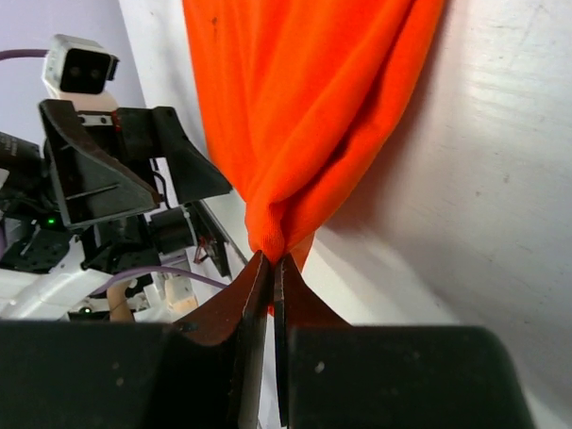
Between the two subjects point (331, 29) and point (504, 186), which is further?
point (331, 29)

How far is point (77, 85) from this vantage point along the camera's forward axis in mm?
326

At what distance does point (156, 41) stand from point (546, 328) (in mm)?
477

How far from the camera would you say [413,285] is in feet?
0.478

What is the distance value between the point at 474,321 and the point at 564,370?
2.8cm

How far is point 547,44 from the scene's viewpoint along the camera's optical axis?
7.9 cm

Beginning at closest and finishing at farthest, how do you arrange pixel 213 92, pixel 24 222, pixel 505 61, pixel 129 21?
1. pixel 505 61
2. pixel 213 92
3. pixel 24 222
4. pixel 129 21

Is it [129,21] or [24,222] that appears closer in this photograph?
[24,222]

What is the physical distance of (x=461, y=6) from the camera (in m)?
0.094

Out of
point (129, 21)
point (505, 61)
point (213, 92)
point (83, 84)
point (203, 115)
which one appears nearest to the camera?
point (505, 61)

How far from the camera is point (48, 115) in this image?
27.8 cm

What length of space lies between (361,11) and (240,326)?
10.0 centimetres

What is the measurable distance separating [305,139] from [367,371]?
10.8 cm

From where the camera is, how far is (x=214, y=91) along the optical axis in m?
0.246

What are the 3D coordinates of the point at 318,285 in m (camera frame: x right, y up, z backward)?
(0.020, -0.044, -0.229)

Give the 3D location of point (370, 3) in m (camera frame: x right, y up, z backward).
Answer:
(0.026, 0.064, -0.111)

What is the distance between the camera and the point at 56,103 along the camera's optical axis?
28.6cm

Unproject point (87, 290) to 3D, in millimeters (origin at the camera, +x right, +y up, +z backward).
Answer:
(-262, -101, -485)

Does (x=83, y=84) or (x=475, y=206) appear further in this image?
(x=83, y=84)

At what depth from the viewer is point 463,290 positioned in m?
0.122

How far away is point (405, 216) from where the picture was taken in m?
0.138

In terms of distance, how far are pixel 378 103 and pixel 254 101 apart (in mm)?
86

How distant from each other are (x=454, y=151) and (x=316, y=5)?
71 millimetres
